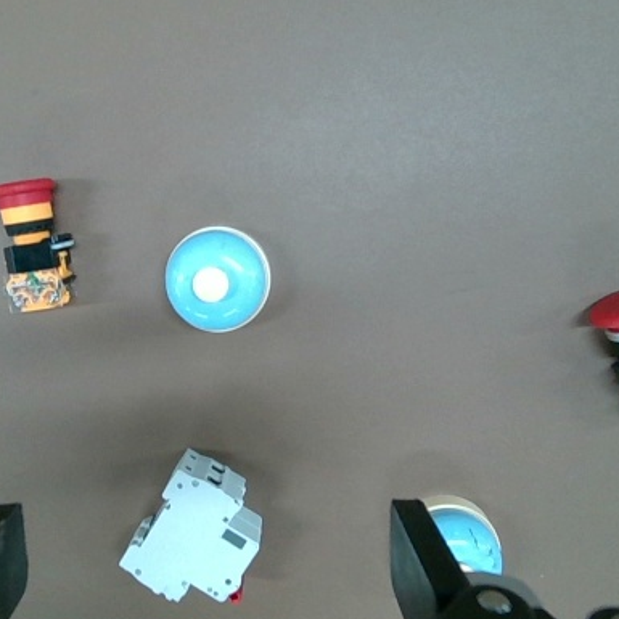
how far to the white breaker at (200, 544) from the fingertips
22.5cm.

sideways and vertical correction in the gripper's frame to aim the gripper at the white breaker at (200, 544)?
1.6cm left / 11.6cm down.

